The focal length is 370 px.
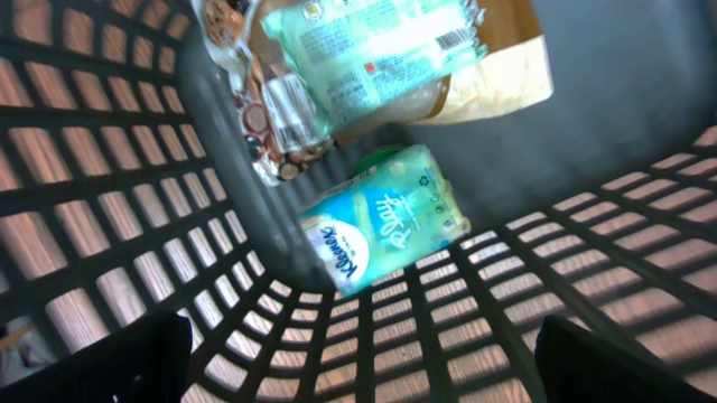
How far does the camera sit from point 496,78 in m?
0.254

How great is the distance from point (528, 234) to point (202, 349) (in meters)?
0.212

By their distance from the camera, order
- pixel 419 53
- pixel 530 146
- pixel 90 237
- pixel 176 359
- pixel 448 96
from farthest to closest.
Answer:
pixel 530 146, pixel 448 96, pixel 419 53, pixel 90 237, pixel 176 359

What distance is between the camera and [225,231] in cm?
26.0

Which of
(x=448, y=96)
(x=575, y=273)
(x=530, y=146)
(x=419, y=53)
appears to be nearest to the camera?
(x=575, y=273)

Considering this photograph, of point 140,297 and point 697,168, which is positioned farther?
point 697,168

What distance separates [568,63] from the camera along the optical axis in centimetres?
26.5

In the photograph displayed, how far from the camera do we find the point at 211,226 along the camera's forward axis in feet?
0.811

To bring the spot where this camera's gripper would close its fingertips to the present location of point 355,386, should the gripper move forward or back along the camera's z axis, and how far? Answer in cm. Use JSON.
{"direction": "forward", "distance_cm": 8.6}

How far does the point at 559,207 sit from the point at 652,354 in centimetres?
14.2

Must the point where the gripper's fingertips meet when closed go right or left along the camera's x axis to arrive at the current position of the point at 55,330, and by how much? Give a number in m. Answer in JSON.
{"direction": "left", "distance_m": 0.117}

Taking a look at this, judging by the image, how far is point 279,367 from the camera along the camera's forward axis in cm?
20.7

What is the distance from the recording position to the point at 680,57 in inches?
10.16

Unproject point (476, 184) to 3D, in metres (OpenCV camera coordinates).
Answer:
(0.091, -0.014, 0.285)

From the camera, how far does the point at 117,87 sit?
21.1 centimetres

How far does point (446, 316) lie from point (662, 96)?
233 millimetres

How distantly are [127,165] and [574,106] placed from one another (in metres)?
0.302

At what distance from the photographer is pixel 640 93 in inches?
10.44

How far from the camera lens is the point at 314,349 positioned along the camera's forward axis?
0.732 ft

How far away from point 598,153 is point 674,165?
0.046m

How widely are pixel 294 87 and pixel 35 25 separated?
0.127 m

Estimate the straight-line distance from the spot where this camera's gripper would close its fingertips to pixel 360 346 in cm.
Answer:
12.5

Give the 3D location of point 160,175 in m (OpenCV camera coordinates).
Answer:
(-0.121, -0.016, 0.221)

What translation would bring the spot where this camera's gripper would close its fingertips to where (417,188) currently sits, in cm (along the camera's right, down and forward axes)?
(2.8, -4.0, 7.9)

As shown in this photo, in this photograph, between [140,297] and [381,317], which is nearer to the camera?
[140,297]

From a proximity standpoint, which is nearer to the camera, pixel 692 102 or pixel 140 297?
pixel 140 297

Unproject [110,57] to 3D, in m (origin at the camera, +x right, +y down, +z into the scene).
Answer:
(-0.143, -0.083, 0.206)
